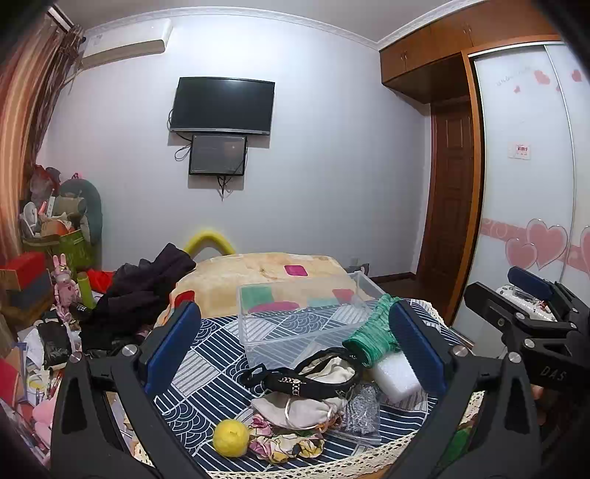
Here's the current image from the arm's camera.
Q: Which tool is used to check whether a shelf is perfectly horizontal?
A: A spirit level
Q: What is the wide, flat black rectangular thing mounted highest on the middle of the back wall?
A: It is a flat-screen television.
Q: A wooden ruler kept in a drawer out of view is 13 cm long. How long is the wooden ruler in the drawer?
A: 13 cm
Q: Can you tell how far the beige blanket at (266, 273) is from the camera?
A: Approx. 0.866m
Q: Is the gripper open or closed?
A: The gripper is open.
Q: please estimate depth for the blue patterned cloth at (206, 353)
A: Approx. 0.315m
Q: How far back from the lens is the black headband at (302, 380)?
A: Approx. 0.221m
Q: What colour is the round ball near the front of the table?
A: Yellow
